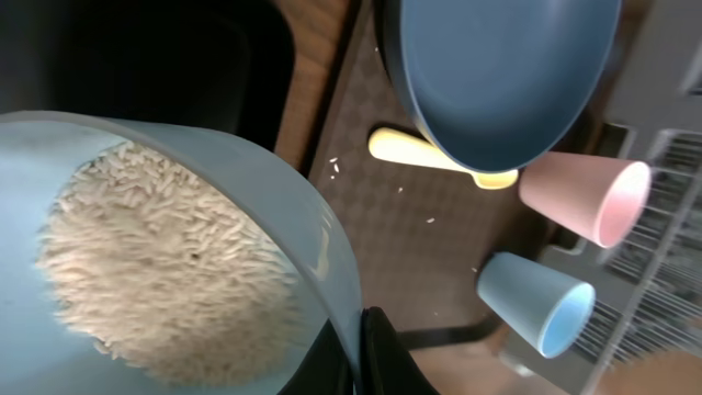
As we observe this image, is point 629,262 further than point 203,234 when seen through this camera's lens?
Yes

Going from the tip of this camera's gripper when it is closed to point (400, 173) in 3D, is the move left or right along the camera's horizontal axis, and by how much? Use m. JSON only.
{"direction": "right", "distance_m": 0.037}

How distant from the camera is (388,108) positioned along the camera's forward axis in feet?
0.820

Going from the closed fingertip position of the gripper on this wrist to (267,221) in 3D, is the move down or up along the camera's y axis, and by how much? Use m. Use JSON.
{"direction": "up", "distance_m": 0.029}

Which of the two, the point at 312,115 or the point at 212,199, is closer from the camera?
the point at 212,199

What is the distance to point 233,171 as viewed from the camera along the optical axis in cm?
8.1

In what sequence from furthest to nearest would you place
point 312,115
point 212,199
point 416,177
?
1. point 416,177
2. point 312,115
3. point 212,199

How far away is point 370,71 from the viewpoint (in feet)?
0.766

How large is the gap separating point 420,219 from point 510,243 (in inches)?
5.54

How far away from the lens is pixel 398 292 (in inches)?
12.59

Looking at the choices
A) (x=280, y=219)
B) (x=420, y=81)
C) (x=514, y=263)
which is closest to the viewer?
(x=280, y=219)

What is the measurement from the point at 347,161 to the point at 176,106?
0.110m

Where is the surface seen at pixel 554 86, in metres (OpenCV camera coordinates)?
(0.164, -0.091, 0.289)

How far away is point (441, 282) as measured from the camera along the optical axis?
34.6cm

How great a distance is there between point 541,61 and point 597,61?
39 mm

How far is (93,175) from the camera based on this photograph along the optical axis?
12.1 cm

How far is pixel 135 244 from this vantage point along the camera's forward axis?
13.0cm

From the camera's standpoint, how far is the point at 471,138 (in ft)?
0.898

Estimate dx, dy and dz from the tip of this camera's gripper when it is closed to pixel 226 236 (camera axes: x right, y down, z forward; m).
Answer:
(-0.046, -0.020, 0.035)

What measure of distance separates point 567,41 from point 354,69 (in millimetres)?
184

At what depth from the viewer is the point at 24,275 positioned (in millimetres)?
123

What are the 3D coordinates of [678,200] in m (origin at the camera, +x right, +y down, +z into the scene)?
(0.312, 0.002, 0.339)

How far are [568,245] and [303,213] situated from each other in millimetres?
410

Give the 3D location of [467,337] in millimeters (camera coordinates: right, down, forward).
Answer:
(129, 157, 401)

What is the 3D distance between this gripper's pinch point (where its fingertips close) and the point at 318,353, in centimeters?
2.9

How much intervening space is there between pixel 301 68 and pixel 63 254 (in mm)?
149
